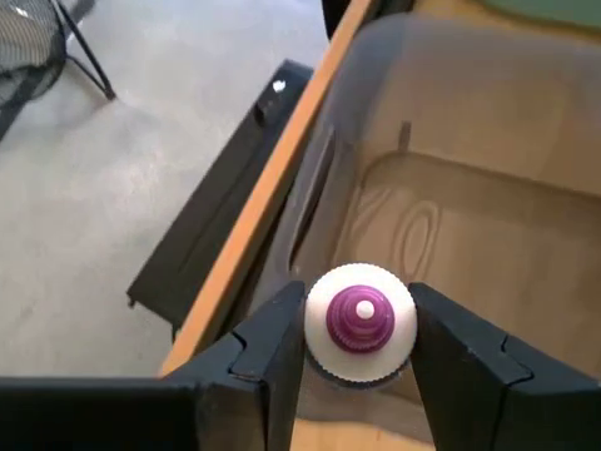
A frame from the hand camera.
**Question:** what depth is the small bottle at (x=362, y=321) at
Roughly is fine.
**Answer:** about 0.09 m

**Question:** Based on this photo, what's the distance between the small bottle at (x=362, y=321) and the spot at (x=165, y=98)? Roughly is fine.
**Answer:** about 1.36 m

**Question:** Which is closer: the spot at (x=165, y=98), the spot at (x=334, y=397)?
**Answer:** the spot at (x=334, y=397)

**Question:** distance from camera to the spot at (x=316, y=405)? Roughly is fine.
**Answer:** about 0.18 m

